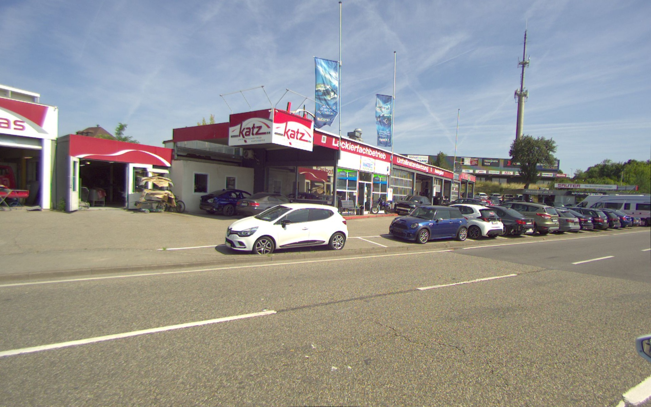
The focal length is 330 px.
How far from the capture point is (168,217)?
52.0 feet

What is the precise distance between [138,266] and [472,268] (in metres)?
7.90

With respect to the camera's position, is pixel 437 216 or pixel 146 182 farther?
pixel 146 182

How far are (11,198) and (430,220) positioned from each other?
2007 centimetres

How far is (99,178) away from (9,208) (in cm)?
926

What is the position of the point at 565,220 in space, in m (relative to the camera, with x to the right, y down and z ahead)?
(13.63, 0.82, 19.14)

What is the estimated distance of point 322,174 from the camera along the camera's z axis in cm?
3238

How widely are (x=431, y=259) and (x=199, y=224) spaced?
9.85 m

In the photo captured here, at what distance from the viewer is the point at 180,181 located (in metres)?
19.0

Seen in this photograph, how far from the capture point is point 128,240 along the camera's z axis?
1054 cm

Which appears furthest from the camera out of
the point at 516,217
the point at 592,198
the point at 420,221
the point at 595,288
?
the point at 592,198

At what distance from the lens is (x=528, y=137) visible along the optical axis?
76257 mm

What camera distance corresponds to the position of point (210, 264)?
8220 millimetres

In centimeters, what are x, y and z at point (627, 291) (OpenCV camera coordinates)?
(551, 151, 615)

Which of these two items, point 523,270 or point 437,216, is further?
point 437,216

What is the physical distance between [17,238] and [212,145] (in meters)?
13.2

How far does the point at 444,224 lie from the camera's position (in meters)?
14.2

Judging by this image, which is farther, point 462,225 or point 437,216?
point 462,225

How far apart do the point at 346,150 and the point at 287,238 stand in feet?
37.6

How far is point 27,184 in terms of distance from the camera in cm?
1859

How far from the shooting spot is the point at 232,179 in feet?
72.4

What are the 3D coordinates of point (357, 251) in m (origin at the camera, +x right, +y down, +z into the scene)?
(0.92, 1.39, 10.59)

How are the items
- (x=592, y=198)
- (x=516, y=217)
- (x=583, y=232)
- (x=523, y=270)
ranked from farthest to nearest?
(x=592, y=198) → (x=583, y=232) → (x=516, y=217) → (x=523, y=270)
